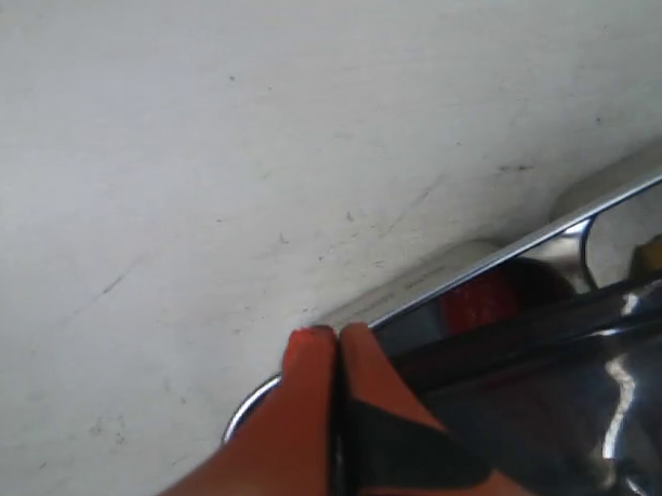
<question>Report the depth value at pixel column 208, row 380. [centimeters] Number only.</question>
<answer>22.7</answer>
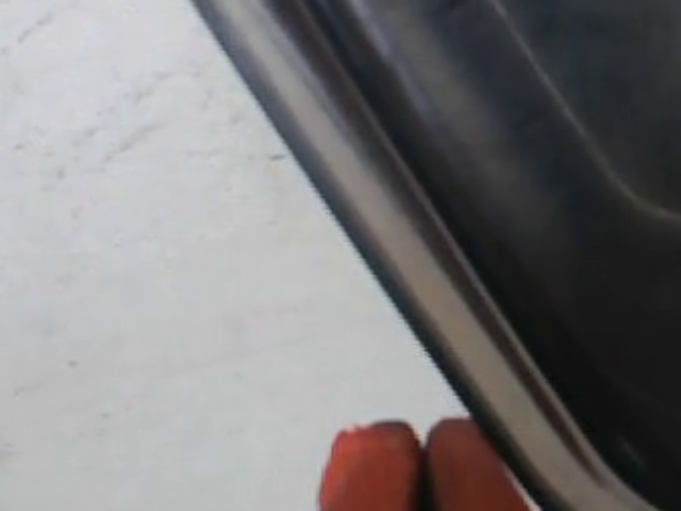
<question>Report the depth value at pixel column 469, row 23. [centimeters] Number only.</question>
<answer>16.8</answer>
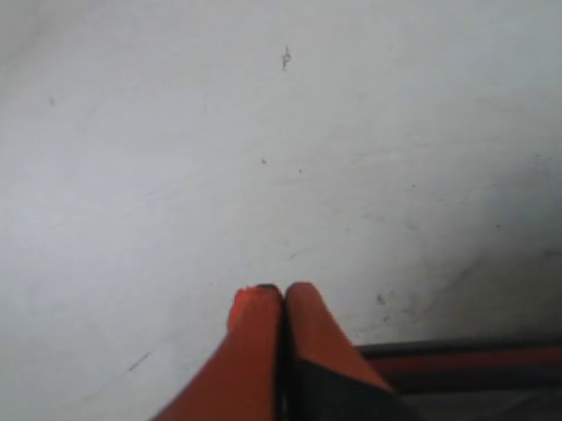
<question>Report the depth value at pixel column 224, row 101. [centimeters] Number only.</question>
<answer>19.6</answer>
